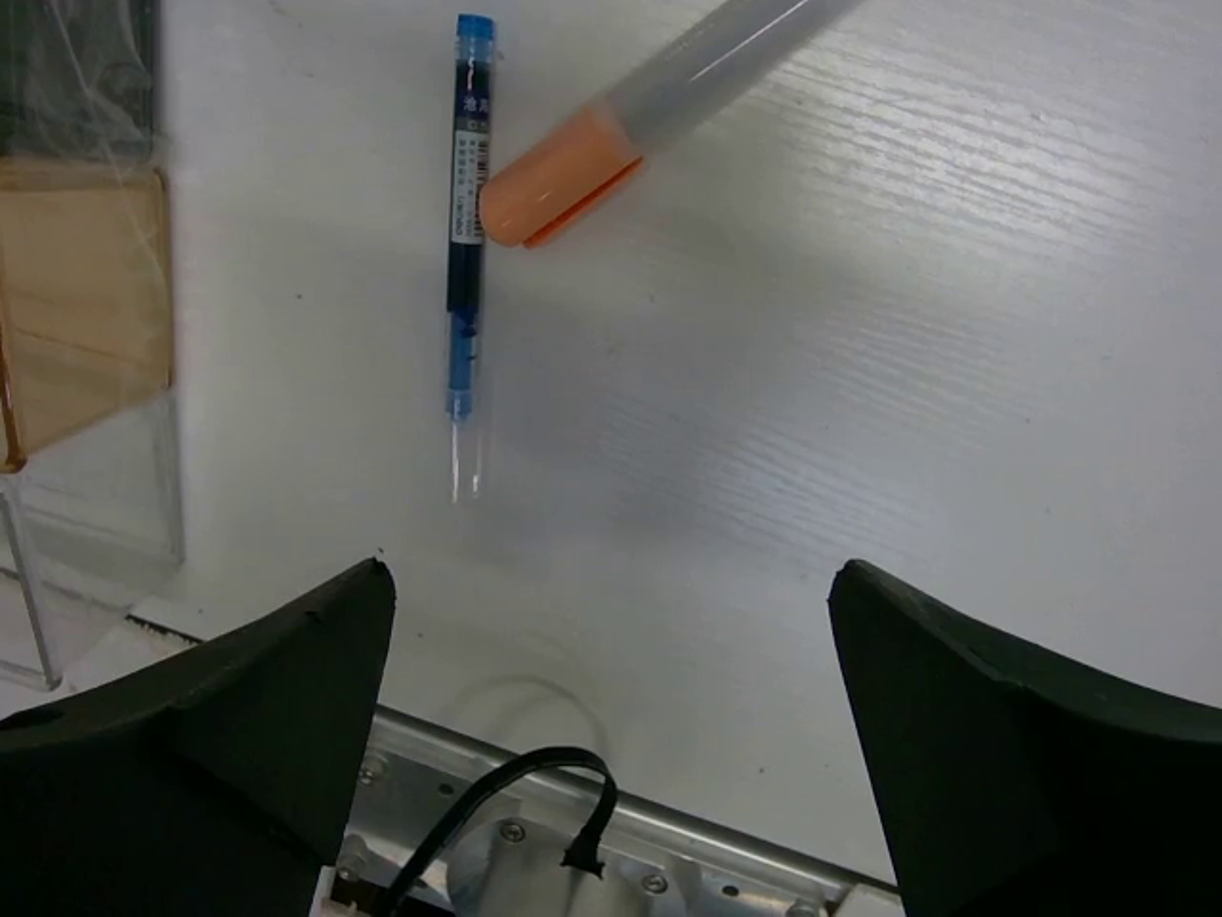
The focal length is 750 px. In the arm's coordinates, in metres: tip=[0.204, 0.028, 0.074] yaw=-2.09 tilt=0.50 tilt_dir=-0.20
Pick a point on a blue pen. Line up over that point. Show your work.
Blue pen: pixel (478, 33)
Going straight down, the gripper lands at: (665, 427)
Offset right in the image: about -0.050 m
Offset up in the image: about 0.110 m
Image right, in the arm's axes = (cos(yaw), sin(yaw)) = (cos(-2.09), sin(-2.09)) = (-0.496, -0.868)
Image up, in the arm's axes = (-sin(yaw), cos(yaw)) = (0.868, -0.496)
Move = offset right * image right + offset up * image up = -0.050 * (-0.496, -0.868) + 0.110 * (0.868, -0.496) = (0.120, -0.011) m
Target = tip + move = (0.204, 0.028) + (0.120, -0.011) = (0.324, 0.017) m
Distance to move = sqrt(0.120^2 + (-0.011)^2) = 0.121 m
Already lined up (within 0.02 m)? 0.121 >= 0.02, so no
